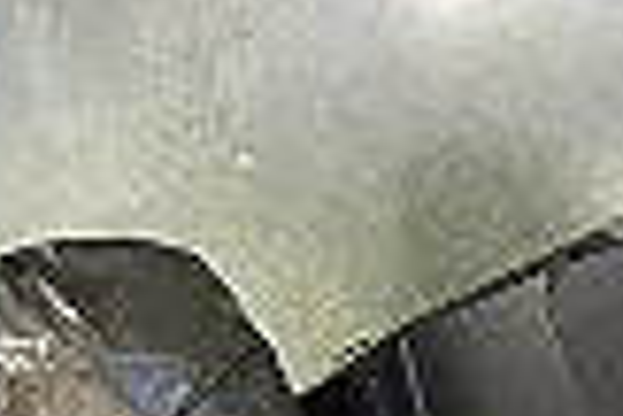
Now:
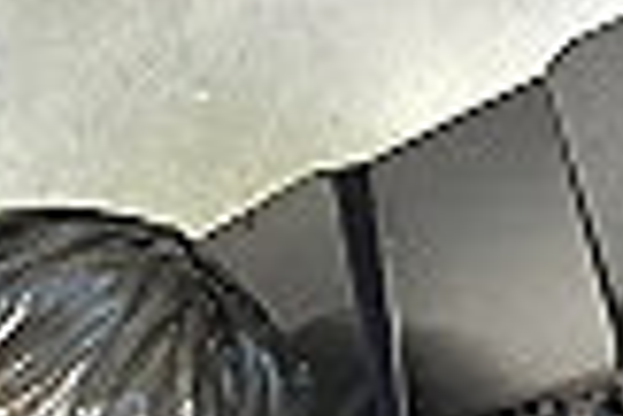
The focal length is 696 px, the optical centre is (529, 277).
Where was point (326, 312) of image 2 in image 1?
out of view
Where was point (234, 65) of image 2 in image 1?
[269, 131]
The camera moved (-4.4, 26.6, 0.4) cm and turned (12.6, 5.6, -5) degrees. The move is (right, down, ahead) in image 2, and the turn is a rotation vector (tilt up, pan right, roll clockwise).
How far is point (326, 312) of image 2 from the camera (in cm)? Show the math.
Match in image 1: out of view, so can't triangulate
Depth by eye ≈ 52.7 cm
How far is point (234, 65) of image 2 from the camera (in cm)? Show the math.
Match in image 1: (269, 131)
Lens distortion: small
Without the rotation = (269, 131) rotated by (-12.6, -5.6, 5) degrees = (204, 258)
Parallax in y = 258 - 65 = 193 px
Pixels from centre = 258 - 277 = -19 px
Depth = (focal length × move down - pixels from centre × move ahead) / parallax = (696 × 26.6 - (-19) × 0.4) / 193 = (18513.6 - (-7.6)) / 193 = 18521.2 / 193 = 96.0 cm
